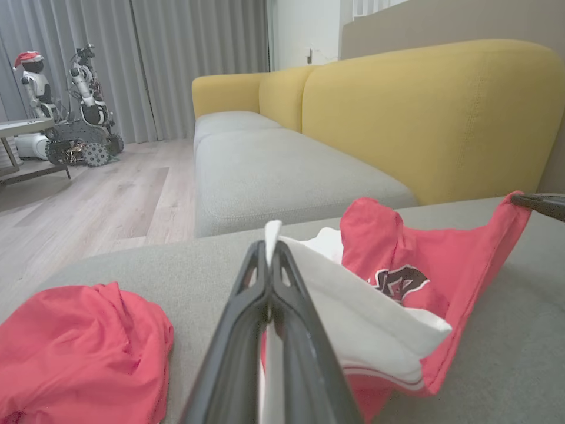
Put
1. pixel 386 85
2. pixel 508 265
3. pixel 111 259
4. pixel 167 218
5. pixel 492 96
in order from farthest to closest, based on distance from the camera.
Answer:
pixel 167 218
pixel 386 85
pixel 492 96
pixel 111 259
pixel 508 265

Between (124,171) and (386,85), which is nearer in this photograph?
(386,85)

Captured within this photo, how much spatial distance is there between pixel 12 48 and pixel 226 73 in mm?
2220

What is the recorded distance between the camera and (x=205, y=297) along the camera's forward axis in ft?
1.089

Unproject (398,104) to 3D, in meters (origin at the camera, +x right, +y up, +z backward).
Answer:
(0.336, 0.313, -0.866)

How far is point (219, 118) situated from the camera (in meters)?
2.141

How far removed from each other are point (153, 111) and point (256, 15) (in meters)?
1.594

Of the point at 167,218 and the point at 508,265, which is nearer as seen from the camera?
the point at 508,265

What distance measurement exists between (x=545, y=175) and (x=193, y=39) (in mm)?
3447

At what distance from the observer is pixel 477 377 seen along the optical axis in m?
0.236

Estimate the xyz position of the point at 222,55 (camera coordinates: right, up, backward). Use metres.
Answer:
(-0.686, 1.791, -3.318)

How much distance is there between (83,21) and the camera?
2.847 m

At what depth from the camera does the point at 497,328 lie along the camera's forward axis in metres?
0.279

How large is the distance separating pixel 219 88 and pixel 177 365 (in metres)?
2.756

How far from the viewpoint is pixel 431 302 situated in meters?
0.270

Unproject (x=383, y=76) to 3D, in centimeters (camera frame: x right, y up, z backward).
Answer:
(32.0, 43.0, -94.6)

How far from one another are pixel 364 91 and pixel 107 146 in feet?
8.207

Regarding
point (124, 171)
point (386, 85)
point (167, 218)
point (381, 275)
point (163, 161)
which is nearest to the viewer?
point (381, 275)

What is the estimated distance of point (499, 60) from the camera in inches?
25.19

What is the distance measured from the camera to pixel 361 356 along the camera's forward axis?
0.435 ft

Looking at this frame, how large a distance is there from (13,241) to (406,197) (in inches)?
64.77

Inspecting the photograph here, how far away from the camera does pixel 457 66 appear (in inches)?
27.25

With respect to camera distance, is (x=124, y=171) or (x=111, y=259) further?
(x=124, y=171)
